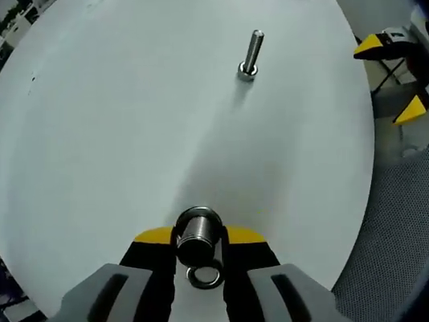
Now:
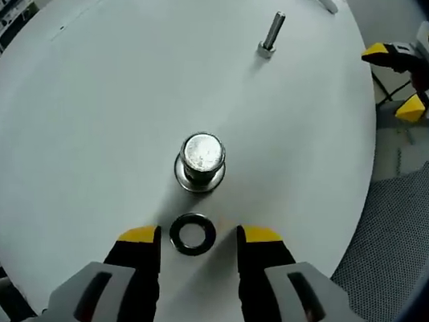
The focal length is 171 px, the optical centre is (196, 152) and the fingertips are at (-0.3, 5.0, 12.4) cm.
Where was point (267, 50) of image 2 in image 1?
[248, 75]
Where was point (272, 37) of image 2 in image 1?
[252, 59]
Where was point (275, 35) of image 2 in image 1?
[255, 56]
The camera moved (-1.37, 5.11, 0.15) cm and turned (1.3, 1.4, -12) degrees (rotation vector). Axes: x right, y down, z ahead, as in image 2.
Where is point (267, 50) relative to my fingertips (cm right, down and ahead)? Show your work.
Match in image 1: (248, 75)
Lens distortion: too large to triangulate
Depth ≈ 15.1 cm
Right of the camera ≈ 7.8 cm
Down from the camera ≈ -11.1 cm
Offset = (right, down, depth) − fingertips = (7.8, -11.1, 15.1) − (-0.3, 5.0, 12.4) = (8.1, -16.1, 2.7) cm
Between the fingers? no
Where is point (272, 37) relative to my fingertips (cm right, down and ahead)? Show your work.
Match in image 1: (252, 59)
Lens distortion: too large to triangulate
Depth ≈ 13.4 cm
Right of the camera ≈ 7.9 cm
Down from the camera ≈ -12.0 cm
Offset = (right, down, depth) − fingertips = (7.9, -12.0, 13.4) − (-0.3, 5.0, 12.4) = (8.2, -17.0, 1.0) cm
Between the fingers? no
